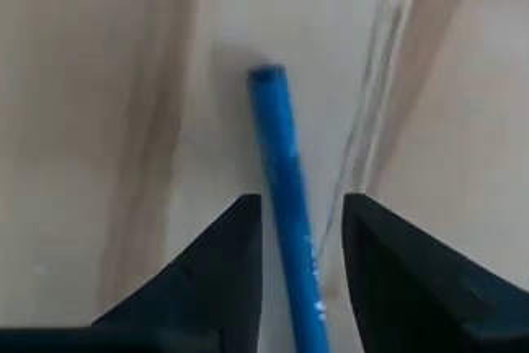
Input: From the wrist camera's point of view, how high or low is the blue pen relative to the gripper's aim? Answer in a sentence.
Output: The gripper-frame vertical offset from the gripper line to the blue pen comes out to 2.5 centimetres up.
Input: Determine the axial distance between the fingertips and the blue pen. Answer in a sentence.
Output: Only counting the approach direction, the blue pen is forward of the fingertip plane by 1.4 centimetres.
